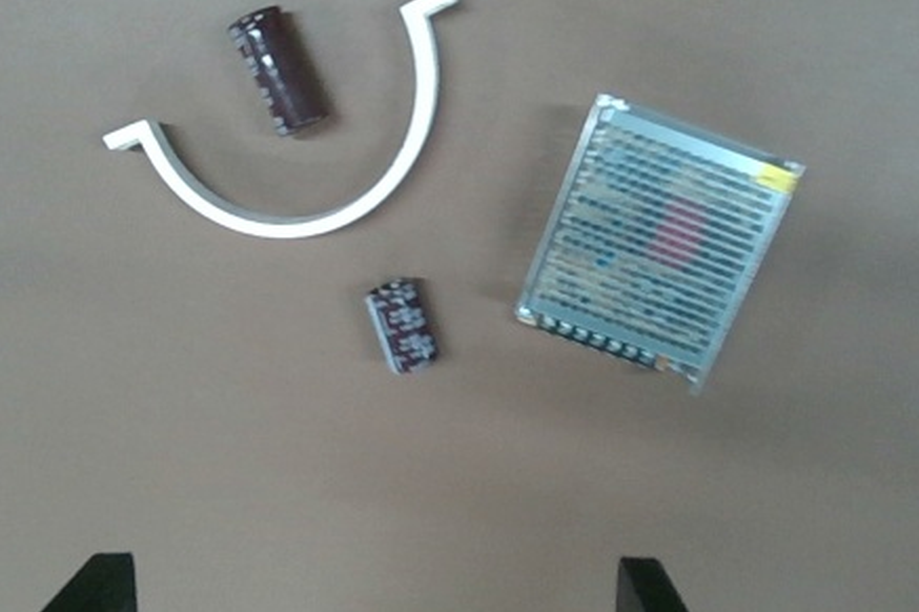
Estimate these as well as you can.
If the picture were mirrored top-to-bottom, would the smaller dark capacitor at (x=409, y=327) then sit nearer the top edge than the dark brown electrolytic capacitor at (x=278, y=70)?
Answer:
Yes.
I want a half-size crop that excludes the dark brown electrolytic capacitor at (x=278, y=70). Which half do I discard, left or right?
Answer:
Left.
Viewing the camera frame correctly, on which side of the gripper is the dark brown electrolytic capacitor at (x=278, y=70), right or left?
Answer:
Left.
